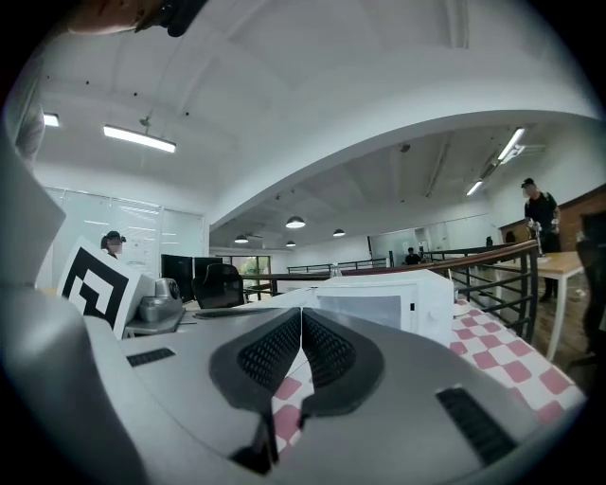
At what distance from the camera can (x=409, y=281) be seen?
347 millimetres

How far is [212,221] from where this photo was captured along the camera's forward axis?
2948 millimetres

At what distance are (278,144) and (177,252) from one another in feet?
9.23

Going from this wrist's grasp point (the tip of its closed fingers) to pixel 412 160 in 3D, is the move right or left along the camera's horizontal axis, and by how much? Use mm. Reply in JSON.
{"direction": "right", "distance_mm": 2837}

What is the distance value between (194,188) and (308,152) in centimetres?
284.8

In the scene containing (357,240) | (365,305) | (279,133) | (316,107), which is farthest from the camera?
(357,240)

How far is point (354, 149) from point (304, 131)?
0.79m

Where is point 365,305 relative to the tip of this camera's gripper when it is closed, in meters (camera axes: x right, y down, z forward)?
(0.310, 0.269, 0.524)

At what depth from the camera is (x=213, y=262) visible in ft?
4.98

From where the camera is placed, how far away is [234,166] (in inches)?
103.32

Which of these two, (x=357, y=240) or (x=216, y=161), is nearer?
(x=216, y=161)

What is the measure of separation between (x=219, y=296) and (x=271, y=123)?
265.0 centimetres

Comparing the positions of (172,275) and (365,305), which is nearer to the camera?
(365,305)

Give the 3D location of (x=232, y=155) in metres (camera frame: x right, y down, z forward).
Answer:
(-1.598, -1.872, 2.734)

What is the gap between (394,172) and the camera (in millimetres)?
3513

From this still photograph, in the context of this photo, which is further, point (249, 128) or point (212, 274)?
point (249, 128)

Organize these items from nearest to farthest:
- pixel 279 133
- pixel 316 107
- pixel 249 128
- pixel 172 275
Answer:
pixel 172 275, pixel 316 107, pixel 279 133, pixel 249 128

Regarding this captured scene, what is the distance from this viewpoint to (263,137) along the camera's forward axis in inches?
82.84

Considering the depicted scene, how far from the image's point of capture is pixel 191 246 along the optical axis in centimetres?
260.9

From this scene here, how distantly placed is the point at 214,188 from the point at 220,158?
75.3 cm

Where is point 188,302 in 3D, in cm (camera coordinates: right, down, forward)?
(-114.7, 63.0, 112.9)

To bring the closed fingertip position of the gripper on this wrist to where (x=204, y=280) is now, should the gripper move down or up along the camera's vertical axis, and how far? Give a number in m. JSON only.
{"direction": "down", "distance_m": 0.287}

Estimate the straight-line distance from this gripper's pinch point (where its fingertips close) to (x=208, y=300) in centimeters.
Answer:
127.8

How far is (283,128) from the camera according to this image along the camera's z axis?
182.9 cm

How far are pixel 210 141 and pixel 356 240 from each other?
573.6cm

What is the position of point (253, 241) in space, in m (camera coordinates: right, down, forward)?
(-2.110, 0.065, 5.757)

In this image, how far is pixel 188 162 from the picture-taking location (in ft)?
8.41
